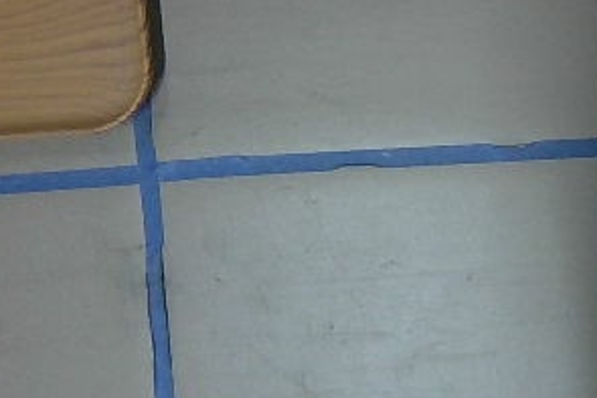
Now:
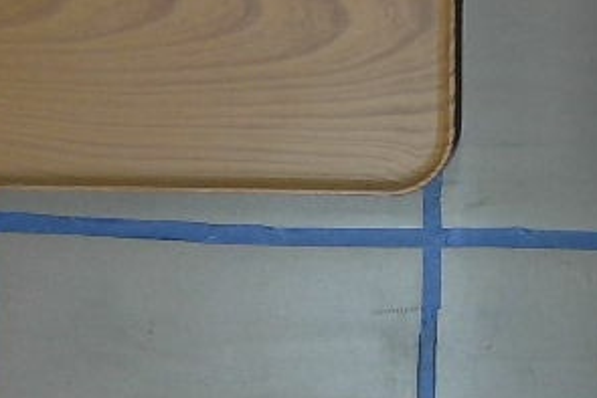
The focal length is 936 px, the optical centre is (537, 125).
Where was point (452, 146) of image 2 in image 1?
[151, 77]
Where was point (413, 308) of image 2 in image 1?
[137, 246]
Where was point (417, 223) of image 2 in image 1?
[132, 159]
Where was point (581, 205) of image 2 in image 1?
[297, 126]
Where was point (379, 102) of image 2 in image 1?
[77, 38]
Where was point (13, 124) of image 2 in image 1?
out of view
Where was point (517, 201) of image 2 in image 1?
[230, 128]
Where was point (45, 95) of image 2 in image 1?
out of view
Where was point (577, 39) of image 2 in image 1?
out of view
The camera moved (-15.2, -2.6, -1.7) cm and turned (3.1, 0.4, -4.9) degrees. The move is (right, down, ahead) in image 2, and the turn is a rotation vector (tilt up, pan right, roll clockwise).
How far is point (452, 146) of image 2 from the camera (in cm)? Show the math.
Same point in image 1: (151, 77)
Lens distortion: small
Without the rotation = (151, 77) rotated by (-3.1, -0.4, 4.9) degrees = (148, 94)
Parallax in x = 148 − 452 = -304 px
Pixels from centre = 148 − 537 = -389 px
Depth = (focal length × move right − pixels from centre × move ahead) / parallax = (936 × (-15.2) − (-389) × (-1.7)) / (-304) = (-14227.2 − 661.3) / (-304) = -14888.5 / (-304) = 49.0 cm
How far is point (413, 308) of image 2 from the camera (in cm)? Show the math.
Same point in image 1: (137, 246)
Lens distortion: small
Without the rotation = (137, 246) rotated by (-3.1, -0.4, 4.9) degrees = (115, 263)
Parallax in x = 115 − 413 = -298 px
Pixels from centre = 115 − 537 = -422 px
Depth = (focal length × move right − pixels from centre × move ahead) / parallax = (936 × (-15.2) − (-422) × (-1.7)) / (-298) = (-14227.2 − 717.4) / (-298) = -14944.6 / (-298) = 50.1 cm
